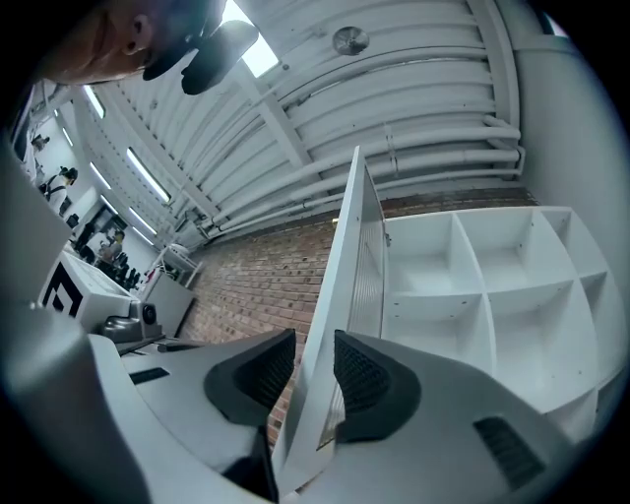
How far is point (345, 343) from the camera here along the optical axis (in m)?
0.090

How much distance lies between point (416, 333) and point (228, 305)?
4.495ft

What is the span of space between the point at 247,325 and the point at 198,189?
95.24 inches

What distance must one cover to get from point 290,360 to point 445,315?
0.556 metres

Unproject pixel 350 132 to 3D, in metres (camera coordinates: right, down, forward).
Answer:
(0.302, -1.064, 1.063)

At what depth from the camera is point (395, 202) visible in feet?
3.478

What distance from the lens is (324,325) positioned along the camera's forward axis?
116mm

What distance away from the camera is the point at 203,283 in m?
1.725

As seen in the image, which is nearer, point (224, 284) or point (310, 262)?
point (310, 262)

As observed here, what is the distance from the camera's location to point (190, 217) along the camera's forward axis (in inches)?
91.43

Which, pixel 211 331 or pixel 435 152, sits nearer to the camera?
pixel 435 152

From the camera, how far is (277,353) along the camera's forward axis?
0.268ft

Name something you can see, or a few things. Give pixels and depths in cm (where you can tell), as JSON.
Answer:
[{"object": "open cabinet door", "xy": [346, 277], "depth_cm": 14.8}, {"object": "ribbed white ceiling", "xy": [394, 70]}]

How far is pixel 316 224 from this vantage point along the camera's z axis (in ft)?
4.355

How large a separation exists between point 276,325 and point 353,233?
0.864 meters

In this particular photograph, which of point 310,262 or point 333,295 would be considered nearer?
point 333,295

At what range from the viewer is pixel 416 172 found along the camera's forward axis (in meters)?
0.877

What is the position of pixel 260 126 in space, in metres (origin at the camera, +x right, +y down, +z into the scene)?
(-0.552, -1.272, 1.154)
